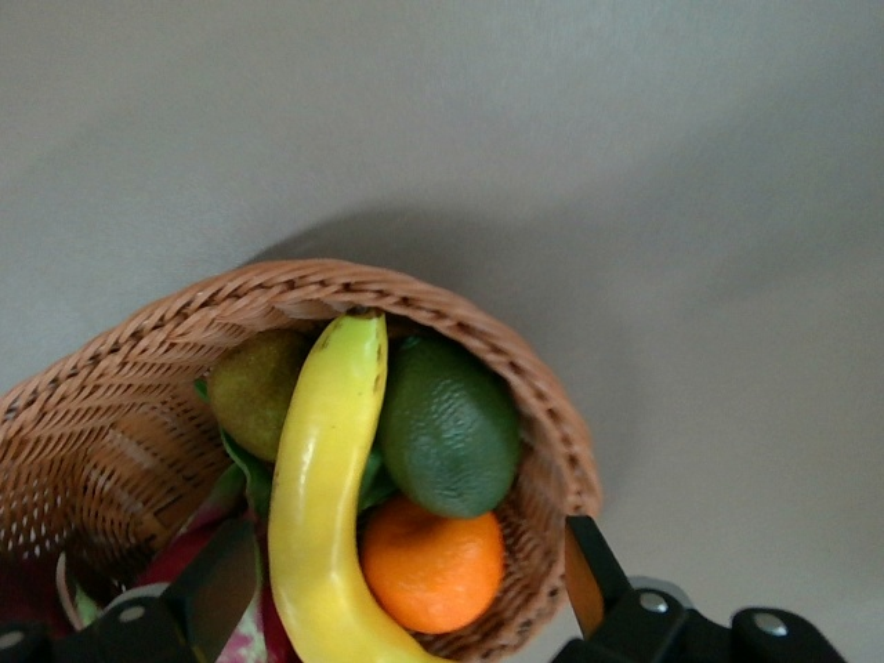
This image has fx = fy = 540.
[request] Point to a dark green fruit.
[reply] [449, 428]
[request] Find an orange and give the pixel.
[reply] [431, 567]
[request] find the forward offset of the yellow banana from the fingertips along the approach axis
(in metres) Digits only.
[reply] 0.051
